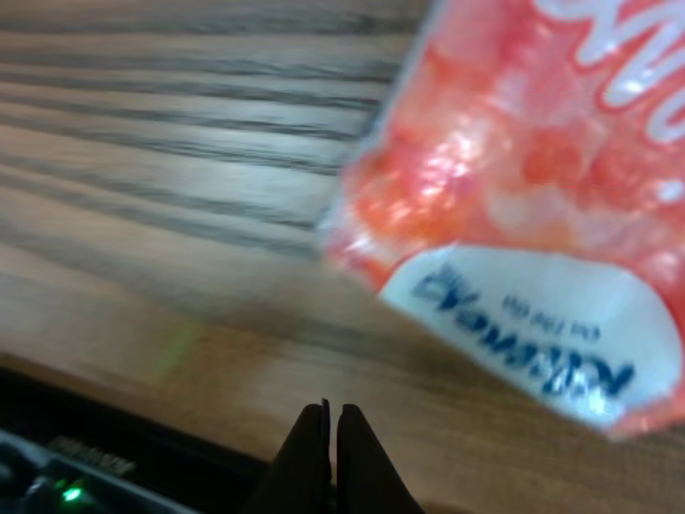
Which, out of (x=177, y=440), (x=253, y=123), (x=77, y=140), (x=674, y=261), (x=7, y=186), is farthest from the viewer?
(x=177, y=440)

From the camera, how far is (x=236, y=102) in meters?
0.083

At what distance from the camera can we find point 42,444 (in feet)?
0.632

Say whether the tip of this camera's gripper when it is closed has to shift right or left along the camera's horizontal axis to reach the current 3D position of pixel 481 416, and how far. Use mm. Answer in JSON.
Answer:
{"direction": "right", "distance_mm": 37}

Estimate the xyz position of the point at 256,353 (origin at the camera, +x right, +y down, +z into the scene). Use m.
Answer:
(-0.026, 0.028, 0.136)

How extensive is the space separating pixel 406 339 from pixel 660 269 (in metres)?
0.067

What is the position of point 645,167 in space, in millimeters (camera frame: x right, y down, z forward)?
(26, -8, 40)

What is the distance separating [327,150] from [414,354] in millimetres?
54

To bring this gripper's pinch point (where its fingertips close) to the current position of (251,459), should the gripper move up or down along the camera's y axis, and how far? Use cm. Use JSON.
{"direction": "down", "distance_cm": 4.8}

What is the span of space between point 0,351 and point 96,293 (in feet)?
0.427

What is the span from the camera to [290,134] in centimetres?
8.3

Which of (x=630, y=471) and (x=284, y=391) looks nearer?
(x=630, y=471)

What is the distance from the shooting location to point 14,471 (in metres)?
0.214

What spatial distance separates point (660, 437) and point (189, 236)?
4.46 inches

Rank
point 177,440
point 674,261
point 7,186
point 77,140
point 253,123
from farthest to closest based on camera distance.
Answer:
1. point 177,440
2. point 7,186
3. point 77,140
4. point 253,123
5. point 674,261

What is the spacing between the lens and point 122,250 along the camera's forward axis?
0.421 feet

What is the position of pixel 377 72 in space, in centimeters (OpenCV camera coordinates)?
(0.5, -2.8, 7.0)

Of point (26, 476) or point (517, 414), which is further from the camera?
point (26, 476)

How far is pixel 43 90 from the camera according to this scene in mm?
99

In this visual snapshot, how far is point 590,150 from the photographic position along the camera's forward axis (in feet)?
0.134

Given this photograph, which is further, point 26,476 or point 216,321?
point 26,476

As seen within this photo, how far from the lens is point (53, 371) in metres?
0.218

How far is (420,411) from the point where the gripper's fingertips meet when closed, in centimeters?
3.8

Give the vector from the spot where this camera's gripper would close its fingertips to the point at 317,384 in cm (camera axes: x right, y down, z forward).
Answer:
(-0.5, 0.2, 4.0)

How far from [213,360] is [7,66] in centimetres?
9.6

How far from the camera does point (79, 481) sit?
17.3 centimetres

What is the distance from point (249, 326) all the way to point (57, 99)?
0.071 m
